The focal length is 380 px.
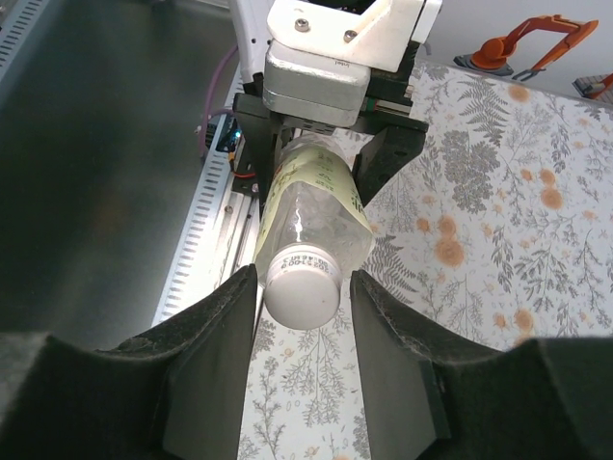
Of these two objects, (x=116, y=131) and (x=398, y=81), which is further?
(x=116, y=131)

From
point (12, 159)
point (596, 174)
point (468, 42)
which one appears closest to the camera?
point (12, 159)

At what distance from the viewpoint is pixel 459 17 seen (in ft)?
2.238

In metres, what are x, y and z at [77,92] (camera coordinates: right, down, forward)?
(-0.358, -0.215, 0.586)

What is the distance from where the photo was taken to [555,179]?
25.36 inches

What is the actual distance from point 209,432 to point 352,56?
13.3 cm

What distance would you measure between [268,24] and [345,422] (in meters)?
0.460

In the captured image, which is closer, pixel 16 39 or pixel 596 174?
pixel 16 39

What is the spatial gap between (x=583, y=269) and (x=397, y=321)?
0.650m

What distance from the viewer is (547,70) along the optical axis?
29.44 inches

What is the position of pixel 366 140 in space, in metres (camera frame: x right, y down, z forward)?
(0.099, -0.148, 0.624)

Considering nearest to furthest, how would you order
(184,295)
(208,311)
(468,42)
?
(208,311)
(184,295)
(468,42)

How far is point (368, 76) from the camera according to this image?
0.147 metres

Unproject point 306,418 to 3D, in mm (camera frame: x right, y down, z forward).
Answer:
(1, 233, 468)

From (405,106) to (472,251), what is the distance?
43.2 cm

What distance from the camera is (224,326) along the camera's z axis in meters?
0.093

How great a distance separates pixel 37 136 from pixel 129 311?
30.2 cm

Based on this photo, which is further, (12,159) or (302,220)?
(12,159)

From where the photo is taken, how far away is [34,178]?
0.529 m

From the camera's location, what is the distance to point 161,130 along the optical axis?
0.582 meters

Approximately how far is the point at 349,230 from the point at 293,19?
0.093 metres

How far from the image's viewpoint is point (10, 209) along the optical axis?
50.9cm

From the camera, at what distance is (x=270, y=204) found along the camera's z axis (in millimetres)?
195
